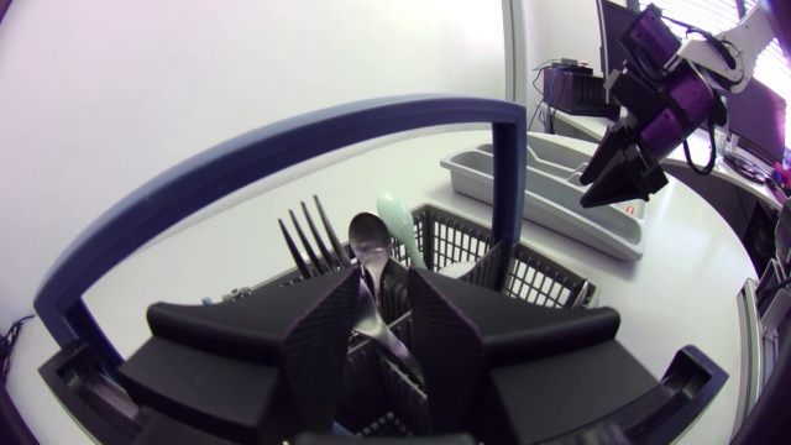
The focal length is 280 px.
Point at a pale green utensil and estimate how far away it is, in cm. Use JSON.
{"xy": [401, 216], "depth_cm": 19.6}
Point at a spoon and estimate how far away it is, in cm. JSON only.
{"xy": [368, 235], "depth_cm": 18.1}
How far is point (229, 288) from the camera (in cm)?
31.6
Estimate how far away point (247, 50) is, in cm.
46.2
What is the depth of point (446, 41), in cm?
82.9
